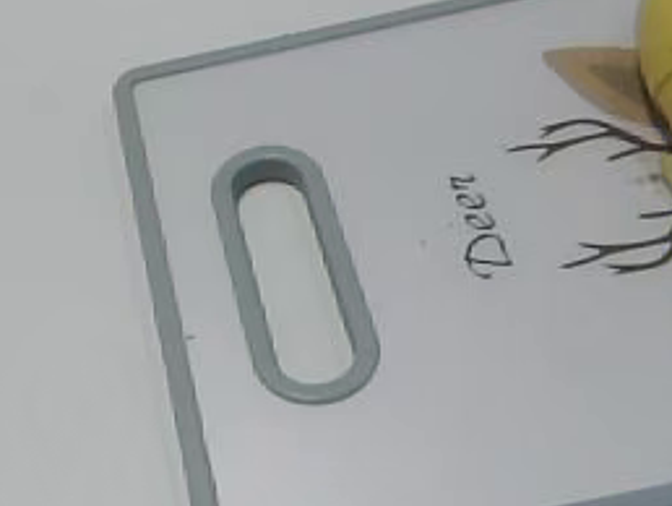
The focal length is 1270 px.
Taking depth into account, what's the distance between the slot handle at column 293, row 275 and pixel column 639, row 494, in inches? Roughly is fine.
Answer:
Around 5 inches.
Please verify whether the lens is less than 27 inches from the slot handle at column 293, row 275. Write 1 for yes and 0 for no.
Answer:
1
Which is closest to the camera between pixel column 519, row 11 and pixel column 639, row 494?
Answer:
Pixel column 639, row 494.
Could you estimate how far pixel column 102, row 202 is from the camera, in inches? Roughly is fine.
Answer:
Around 18 inches.
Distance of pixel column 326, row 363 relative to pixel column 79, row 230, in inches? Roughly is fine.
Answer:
Around 4 inches.
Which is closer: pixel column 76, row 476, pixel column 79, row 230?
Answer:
Pixel column 76, row 476.
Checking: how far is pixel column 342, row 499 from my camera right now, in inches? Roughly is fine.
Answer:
Around 15 inches.
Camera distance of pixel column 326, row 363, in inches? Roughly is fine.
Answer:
Around 16 inches.
